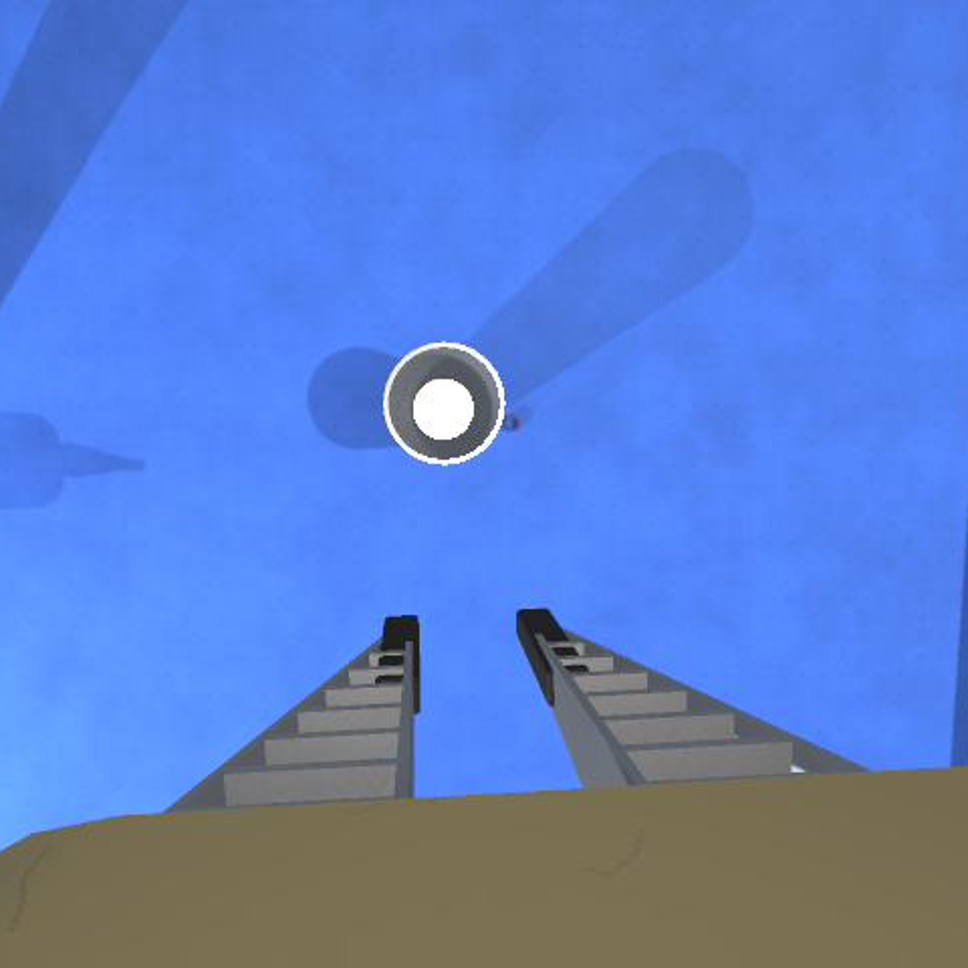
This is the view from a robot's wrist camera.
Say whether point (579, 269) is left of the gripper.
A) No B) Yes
A) No
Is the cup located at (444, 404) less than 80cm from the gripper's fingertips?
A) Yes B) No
A) Yes
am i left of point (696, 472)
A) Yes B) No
A) Yes
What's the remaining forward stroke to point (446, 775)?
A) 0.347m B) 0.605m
A) 0.347m
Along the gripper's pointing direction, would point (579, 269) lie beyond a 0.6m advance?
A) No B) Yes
A) No
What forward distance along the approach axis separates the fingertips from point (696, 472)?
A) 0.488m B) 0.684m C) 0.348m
C) 0.348m
